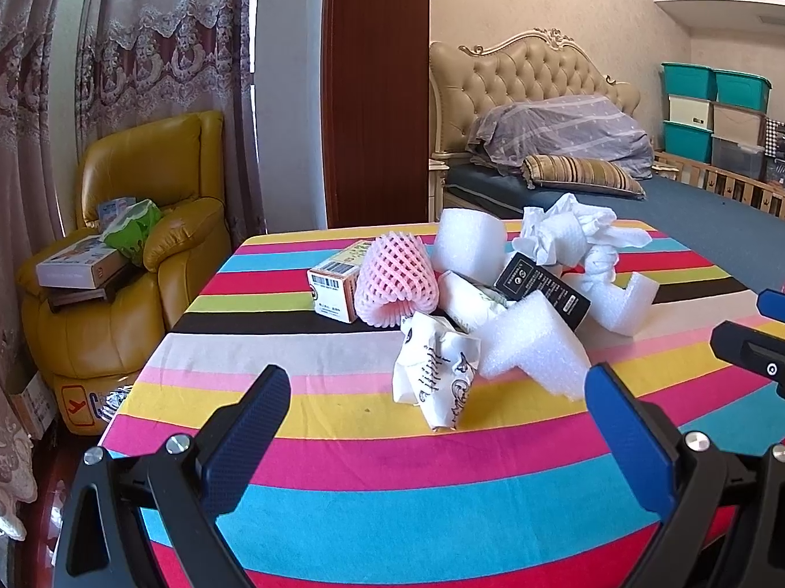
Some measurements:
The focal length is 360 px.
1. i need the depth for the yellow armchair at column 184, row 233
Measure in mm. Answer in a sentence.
From the lens, the yellow armchair at column 184, row 233 is about 901 millimeters away.
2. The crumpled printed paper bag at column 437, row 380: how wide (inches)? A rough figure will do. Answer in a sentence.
The width of the crumpled printed paper bag at column 437, row 380 is 2 inches.
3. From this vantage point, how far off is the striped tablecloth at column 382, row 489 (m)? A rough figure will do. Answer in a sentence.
The distance between the lens and the striped tablecloth at column 382, row 489 is 0.19 meters.
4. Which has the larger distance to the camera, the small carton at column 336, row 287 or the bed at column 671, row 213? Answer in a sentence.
Between the bed at column 671, row 213 and the small carton at column 336, row 287, the one that lies farther from the camera is the bed.
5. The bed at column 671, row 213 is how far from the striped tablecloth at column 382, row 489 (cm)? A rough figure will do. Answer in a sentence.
The distance of the striped tablecloth at column 382, row 489 from the bed at column 671, row 213 is about 153 centimeters.
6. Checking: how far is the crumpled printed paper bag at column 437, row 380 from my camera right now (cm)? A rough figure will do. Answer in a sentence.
Relative to the camera, the crumpled printed paper bag at column 437, row 380 sits at a depth of 23 centimeters.
